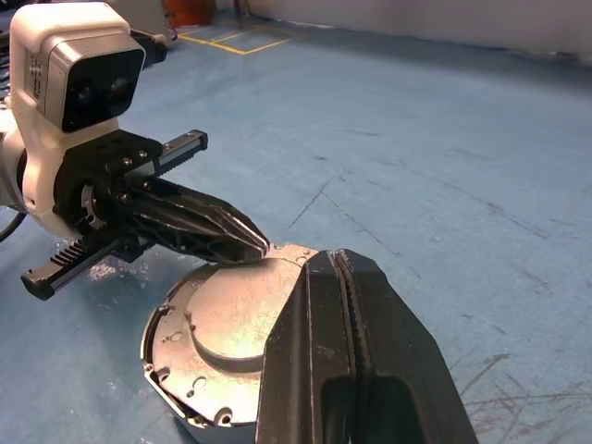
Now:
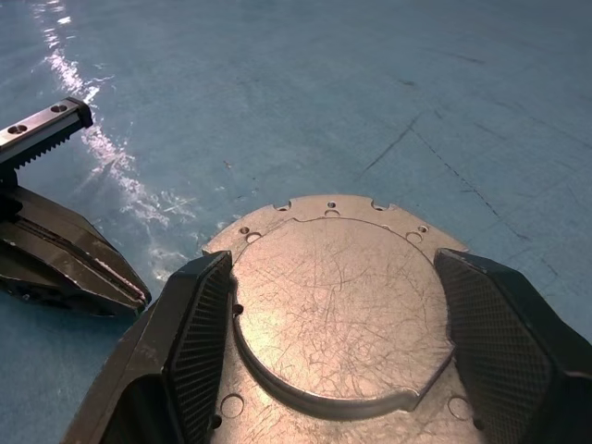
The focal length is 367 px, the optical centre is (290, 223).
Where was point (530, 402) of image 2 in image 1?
on the gripper
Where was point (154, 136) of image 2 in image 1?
hidden
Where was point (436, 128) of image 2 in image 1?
[340, 189]
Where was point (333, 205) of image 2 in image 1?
hidden
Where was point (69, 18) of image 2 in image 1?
hidden
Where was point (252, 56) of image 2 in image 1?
[203, 156]
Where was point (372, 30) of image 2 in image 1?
[295, 123]
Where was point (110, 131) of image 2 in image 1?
hidden
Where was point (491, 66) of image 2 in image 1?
[383, 136]
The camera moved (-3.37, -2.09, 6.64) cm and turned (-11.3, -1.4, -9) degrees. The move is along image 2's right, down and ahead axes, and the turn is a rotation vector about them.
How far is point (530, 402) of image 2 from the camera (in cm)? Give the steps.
In image 1: it moves with the camera, so can't triangulate
Depth by eye ≈ 6.3 cm
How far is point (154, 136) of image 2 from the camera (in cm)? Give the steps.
In image 1: hidden, so can't triangulate
Depth by eye ≈ 22.7 cm
